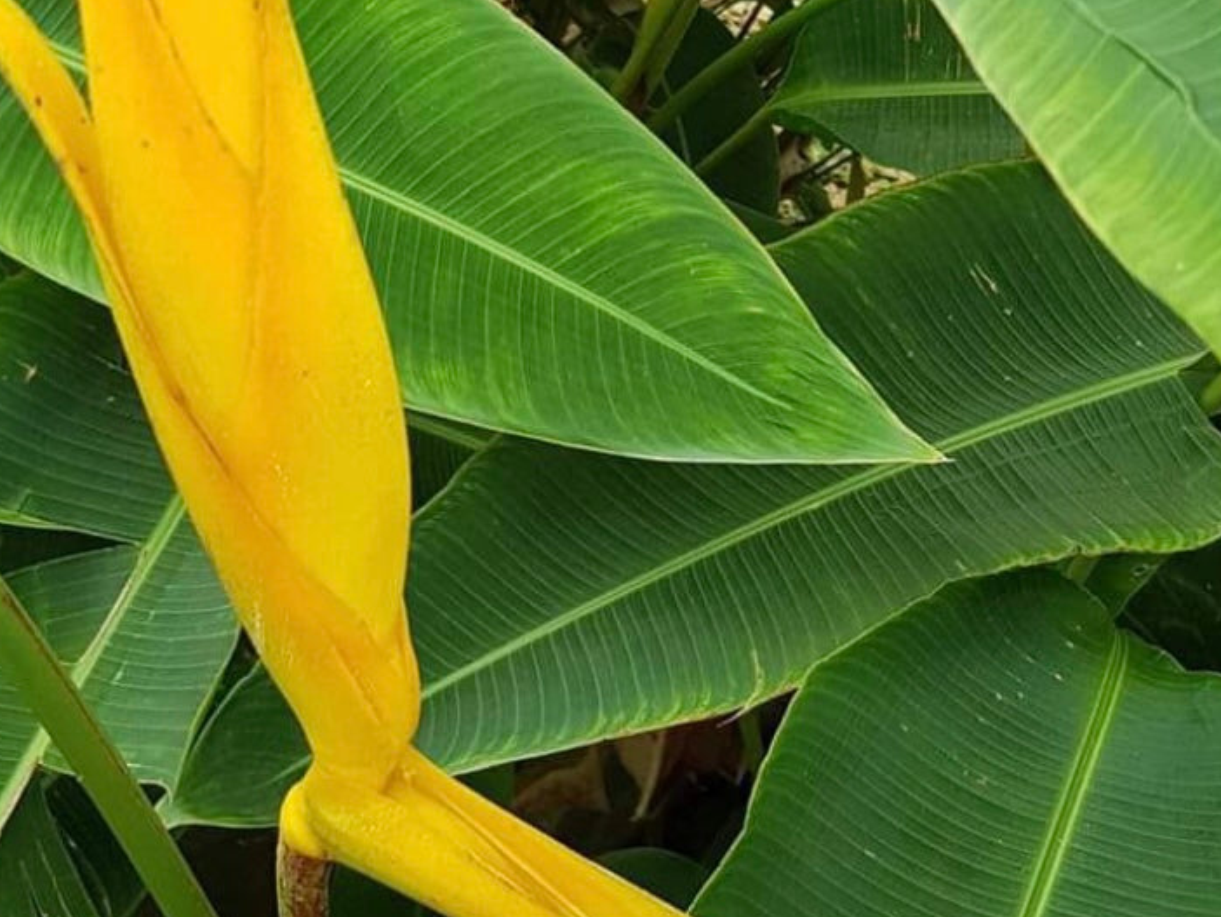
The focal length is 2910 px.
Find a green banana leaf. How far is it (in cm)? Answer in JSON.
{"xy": [802, 543], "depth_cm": 104.6}
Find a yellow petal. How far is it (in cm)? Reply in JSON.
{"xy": [319, 334], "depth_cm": 69.5}
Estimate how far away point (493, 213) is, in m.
0.96
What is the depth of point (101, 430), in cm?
106.0
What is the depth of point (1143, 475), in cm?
107.2
